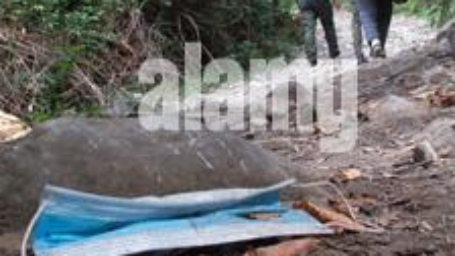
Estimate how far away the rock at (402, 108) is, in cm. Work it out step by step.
Edges: (366, 107), (431, 112)
True size ≈ 40.0 cm
Apparent size = √((431 − 366)² + (112 − 107)²) = 65 px
Focal length ≈ 750 px
Distance = focal length × true size / apparent size = 750 × 40.0 / 65 = 461.5 cm
